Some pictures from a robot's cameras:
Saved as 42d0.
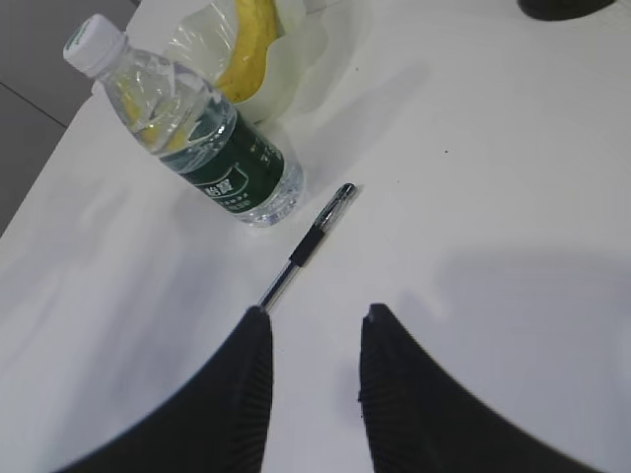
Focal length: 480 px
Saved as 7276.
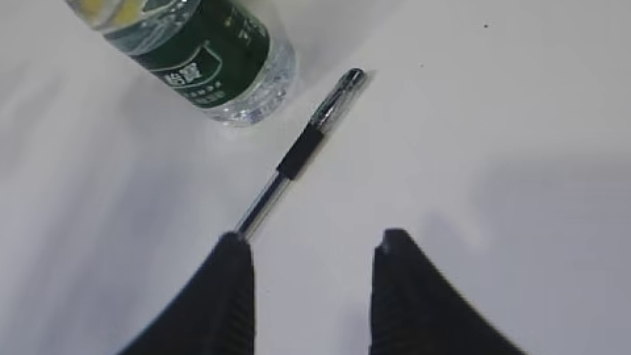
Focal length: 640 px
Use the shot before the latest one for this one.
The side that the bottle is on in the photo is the left.
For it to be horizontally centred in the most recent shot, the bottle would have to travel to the right.
